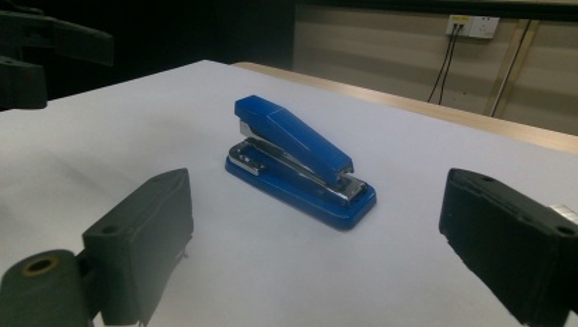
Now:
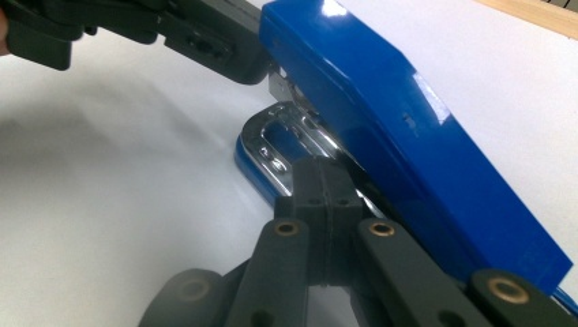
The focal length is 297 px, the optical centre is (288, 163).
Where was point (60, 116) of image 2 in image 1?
[124, 164]
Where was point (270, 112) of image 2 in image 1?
[242, 143]
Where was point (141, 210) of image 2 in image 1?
hidden
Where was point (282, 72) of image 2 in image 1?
[246, 121]
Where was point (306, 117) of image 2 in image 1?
[258, 139]
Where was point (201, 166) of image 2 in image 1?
[209, 174]
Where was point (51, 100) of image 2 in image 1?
[115, 158]
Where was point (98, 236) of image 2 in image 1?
hidden
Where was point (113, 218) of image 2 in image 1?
hidden
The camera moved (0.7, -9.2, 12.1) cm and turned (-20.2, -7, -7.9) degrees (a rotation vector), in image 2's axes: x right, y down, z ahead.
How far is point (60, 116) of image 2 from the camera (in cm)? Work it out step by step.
Same point in image 1: (124, 164)
Lens distortion: small
With the camera's turn undone = (124, 164) rotated by (20.2, 7, 7.9) degrees = (167, 37)
Shift in x = 167 - 60 = 107 px
Pixels from centre = 167 - 288 = -121 px
Depth = (focal length * move right - pixels from centre * move ahead) / shift = (297 * 0.7 - (-121) * 12.1) / 107 = (207.9 - (-1464.1)) / 107 = 1672 / 107 = 15.6 cm
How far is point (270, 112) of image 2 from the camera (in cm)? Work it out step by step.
Same point in image 1: (242, 143)
Lens distortion: small
With the camera's turn undone = (242, 143) rotated by (20.2, 7, 7.9) degrees = (287, 27)
Shift in y = 27 - 112 = -85 px
Pixels from centre = 27 - 163 = -136 px
Depth = (focal length * move down - pixels from centre * move ahead) / shift = (297 * (-9.2) - (-136) * 12.1) / (-85) = (-2732.4 - (-1645.6)) / (-85) = -1086.8 / (-85) = 12.8 cm
